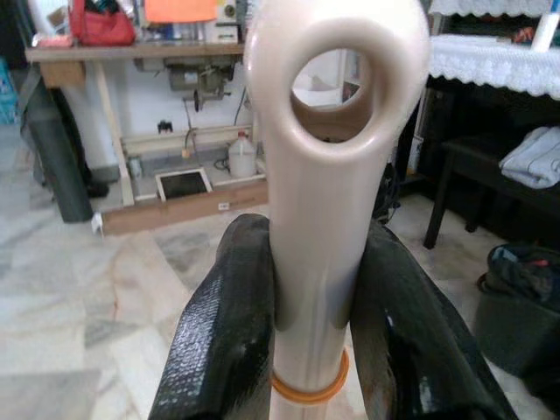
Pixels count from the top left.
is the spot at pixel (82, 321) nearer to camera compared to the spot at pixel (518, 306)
no

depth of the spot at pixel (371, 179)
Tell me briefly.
7 centimetres, roughly.

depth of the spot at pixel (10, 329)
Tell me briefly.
Depth: 104 centimetres.

